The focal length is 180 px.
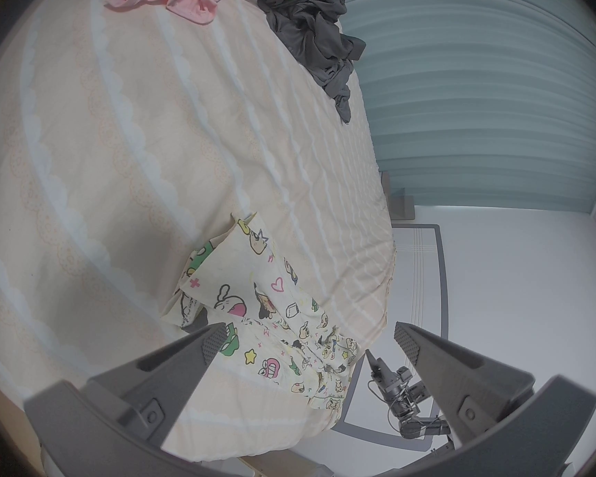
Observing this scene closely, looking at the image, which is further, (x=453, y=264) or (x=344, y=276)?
(x=453, y=264)

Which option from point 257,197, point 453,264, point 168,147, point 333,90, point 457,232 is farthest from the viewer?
point 457,232

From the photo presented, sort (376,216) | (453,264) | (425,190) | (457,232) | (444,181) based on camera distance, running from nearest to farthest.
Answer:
(376,216), (453,264), (457,232), (444,181), (425,190)

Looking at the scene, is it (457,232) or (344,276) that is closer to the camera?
(344,276)

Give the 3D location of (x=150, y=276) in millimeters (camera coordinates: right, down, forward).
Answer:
(-127, 32, 126)

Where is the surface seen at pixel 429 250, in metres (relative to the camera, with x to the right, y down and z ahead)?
(0.947, 0.085, 1.088)

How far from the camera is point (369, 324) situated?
2.008 feet

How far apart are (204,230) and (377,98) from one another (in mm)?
1416

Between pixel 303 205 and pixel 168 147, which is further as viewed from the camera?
pixel 303 205

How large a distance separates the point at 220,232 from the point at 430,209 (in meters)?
1.772

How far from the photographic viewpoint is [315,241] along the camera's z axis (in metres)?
0.366

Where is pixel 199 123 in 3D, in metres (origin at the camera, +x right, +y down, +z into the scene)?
(-0.104, -0.119, 0.154)

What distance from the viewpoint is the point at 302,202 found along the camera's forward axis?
322 millimetres

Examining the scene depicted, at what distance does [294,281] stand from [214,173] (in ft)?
0.609

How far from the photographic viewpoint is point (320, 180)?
1.255 feet

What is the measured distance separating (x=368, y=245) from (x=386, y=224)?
10.26 inches

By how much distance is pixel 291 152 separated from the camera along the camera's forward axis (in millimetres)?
291

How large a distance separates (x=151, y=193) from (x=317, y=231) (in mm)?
298

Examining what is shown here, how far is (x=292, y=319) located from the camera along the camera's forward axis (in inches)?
9.86

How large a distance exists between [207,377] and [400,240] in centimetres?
141.3

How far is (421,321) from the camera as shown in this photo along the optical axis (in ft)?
2.642

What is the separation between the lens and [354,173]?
61.9 cm

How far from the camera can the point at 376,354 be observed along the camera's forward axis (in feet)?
2.611
